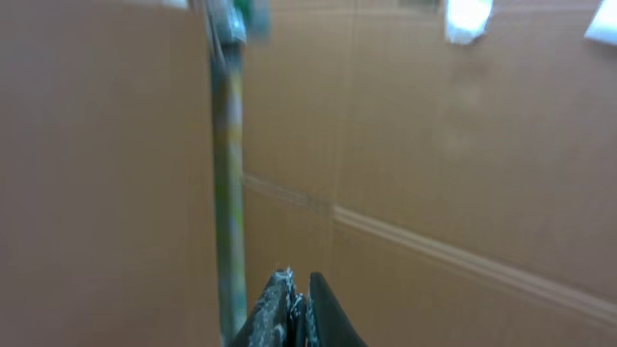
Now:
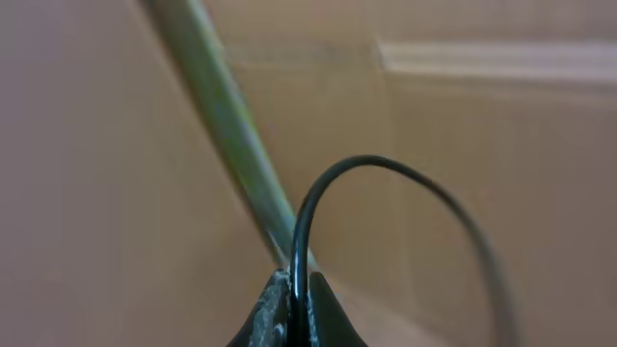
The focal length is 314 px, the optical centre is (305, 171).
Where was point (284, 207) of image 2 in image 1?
[239, 281]
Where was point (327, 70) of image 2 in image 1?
[304, 208]
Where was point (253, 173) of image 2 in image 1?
[228, 254]
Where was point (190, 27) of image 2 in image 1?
[226, 157]
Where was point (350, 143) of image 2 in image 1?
[306, 248]
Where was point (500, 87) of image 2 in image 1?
[382, 240]
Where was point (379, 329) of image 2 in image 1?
out of view
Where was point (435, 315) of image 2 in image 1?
out of view
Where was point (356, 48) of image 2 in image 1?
[323, 203]
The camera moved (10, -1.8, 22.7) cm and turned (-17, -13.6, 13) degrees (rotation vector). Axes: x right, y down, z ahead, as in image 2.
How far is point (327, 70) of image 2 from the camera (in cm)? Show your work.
Same point in image 1: (304, 208)
Lens distortion: small
Corrected for the turn = (304, 208) rotated by (17, 13.6, -13) degrees = (378, 105)
Shift in x = 378 - 327 = 51 px
Pixels from centre = 378 - 305 = 73 px
Depth = (focal length * move right - pixels from centre * move ahead) / shift = (314 * 10 - 73 * 22.7) / 51 = (3140 - 1657.1) / 51 = 1482.9 / 51 = 29.1 cm
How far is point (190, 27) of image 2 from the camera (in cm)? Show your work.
Same point in image 1: (226, 157)
Lens distortion: small
Corrected for the turn = (226, 157) rotated by (17, 13.6, -13) degrees = (288, 72)
Shift in x = 288 - 190 = 98 px
Pixels from centre = 288 - 305 = -17 px
Depth = (focal length * move right - pixels from centre * move ahead) / shift = (314 * 10 - (-17) * 22.7) / 98 = (3140 - (-385.9)) / 98 = 3525.9 / 98 = 36.0 cm
